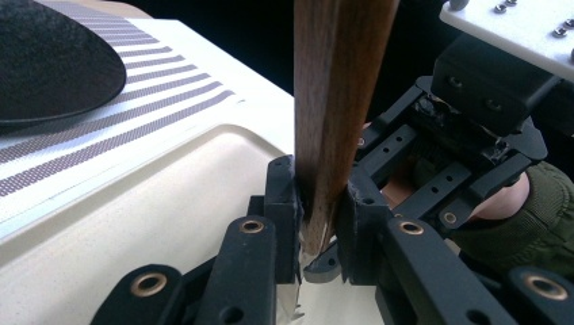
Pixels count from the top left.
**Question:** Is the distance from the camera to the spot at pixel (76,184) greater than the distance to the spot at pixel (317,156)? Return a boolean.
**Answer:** True

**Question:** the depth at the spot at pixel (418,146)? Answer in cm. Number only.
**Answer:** 16.7

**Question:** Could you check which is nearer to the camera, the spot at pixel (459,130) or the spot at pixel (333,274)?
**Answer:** spot at pixel (333,274)

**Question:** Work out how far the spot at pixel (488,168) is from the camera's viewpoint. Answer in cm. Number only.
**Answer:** 14.1

